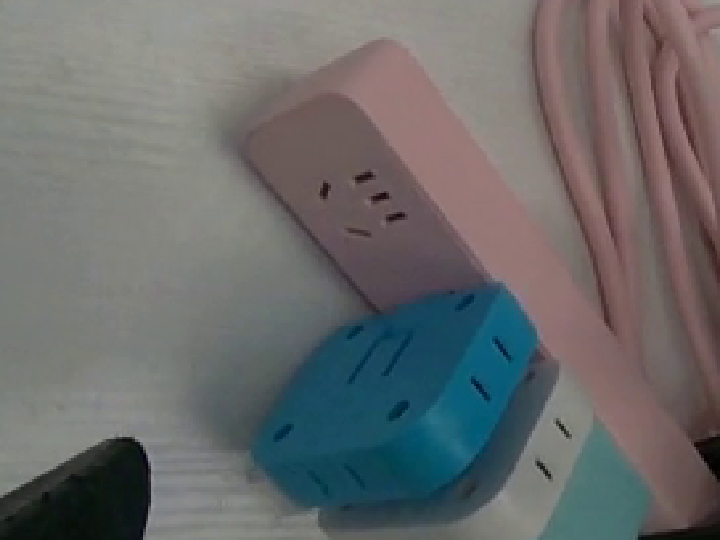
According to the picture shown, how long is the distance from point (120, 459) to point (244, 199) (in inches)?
5.50

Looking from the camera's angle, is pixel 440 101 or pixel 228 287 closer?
pixel 440 101

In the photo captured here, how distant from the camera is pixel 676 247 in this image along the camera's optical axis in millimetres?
335

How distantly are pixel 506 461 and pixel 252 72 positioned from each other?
120mm

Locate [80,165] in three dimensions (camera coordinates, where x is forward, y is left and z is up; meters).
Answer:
(0.256, 0.065, 0.025)

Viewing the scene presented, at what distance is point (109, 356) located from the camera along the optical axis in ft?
0.858

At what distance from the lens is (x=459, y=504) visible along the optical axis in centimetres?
22.4

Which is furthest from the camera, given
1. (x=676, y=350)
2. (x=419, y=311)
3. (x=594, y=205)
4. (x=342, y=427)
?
(x=676, y=350)

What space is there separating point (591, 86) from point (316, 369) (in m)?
0.128

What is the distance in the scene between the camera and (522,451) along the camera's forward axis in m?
0.226

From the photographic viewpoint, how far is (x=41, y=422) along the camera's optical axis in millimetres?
255

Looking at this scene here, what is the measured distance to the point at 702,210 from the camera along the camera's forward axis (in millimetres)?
342

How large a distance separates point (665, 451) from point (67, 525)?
0.198 metres

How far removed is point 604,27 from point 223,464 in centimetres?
17.5

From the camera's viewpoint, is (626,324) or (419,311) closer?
(419,311)

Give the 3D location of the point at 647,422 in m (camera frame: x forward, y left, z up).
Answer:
(0.277, -0.079, -0.042)

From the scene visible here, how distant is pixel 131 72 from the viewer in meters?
0.259

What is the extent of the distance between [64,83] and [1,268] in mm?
46

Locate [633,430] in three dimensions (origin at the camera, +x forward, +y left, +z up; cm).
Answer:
(27.4, -7.4, -4.4)

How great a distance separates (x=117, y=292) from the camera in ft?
0.857

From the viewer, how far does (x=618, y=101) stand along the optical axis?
1.069ft

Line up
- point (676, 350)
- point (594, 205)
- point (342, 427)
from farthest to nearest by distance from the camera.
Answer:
1. point (676, 350)
2. point (594, 205)
3. point (342, 427)

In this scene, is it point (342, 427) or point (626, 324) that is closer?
point (342, 427)
